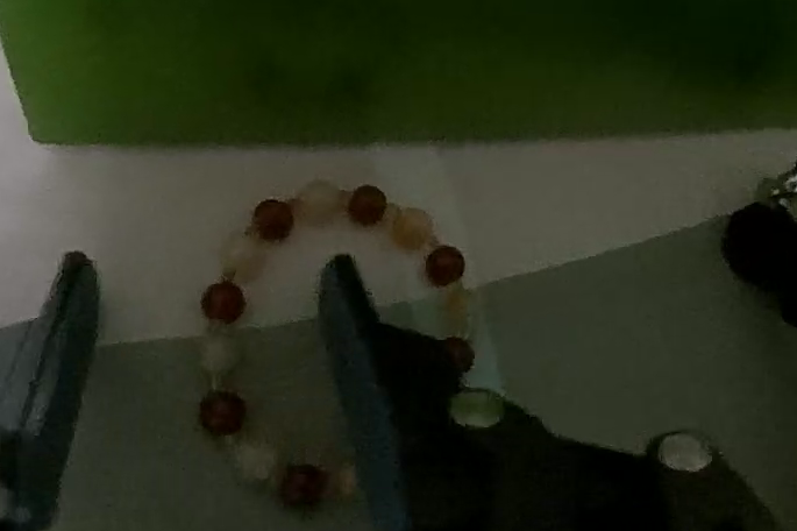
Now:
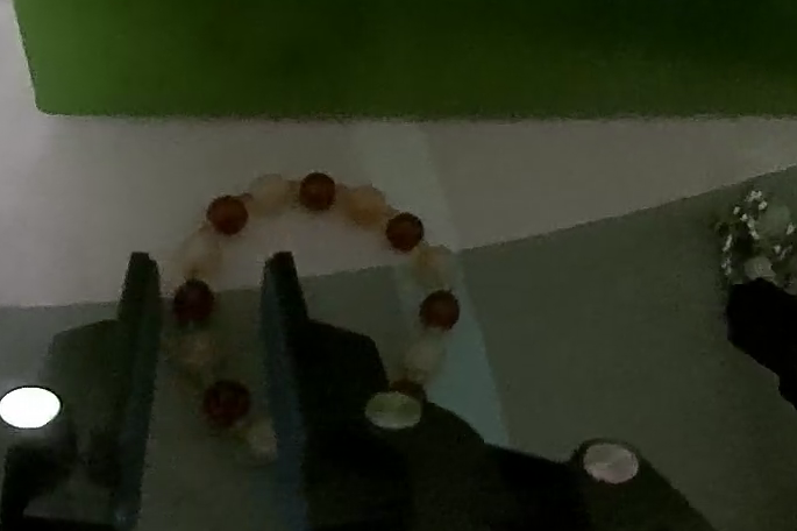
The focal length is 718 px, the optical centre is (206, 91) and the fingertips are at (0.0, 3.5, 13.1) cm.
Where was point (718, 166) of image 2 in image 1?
[746, 182]
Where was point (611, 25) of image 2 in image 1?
[638, 41]
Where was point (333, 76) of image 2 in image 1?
[342, 98]
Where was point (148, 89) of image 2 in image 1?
[146, 116]
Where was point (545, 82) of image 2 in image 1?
[567, 101]
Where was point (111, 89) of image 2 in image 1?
[106, 117]
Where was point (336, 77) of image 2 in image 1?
[346, 99]
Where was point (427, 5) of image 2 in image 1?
[443, 26]
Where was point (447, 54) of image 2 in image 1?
[464, 75]
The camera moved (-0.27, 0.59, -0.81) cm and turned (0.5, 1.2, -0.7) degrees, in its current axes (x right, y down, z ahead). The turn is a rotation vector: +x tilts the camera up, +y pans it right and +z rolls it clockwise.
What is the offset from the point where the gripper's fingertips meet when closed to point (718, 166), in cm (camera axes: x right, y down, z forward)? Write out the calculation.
In image 1: (746, 182)
Lens distortion: too large to triangulate
Estimated depth ≈ 15.6 cm
Right of the camera ≈ 13.7 cm
Down from the camera ≈ 2.0 cm
Offset = (right, down, depth) − fingertips = (13.7, 2.0, 15.6) − (0.0, 3.5, 13.1) = (13.7, -1.5, 2.5) cm
Would closing now pinch that exact spot? no
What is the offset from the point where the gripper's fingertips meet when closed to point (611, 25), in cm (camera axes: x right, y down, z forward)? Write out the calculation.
In image 1: (638, 41)
Lens distortion: too large to triangulate
Estimated depth ≈ 13.3 cm
Right of the camera ≈ 8.5 cm
Down from the camera ≈ -1.4 cm
Offset = (right, down, depth) − fingertips = (8.5, -1.4, 13.3) − (0.0, 3.5, 13.1) = (8.5, -4.9, 0.2) cm
Would closing now pinch that exact spot? no
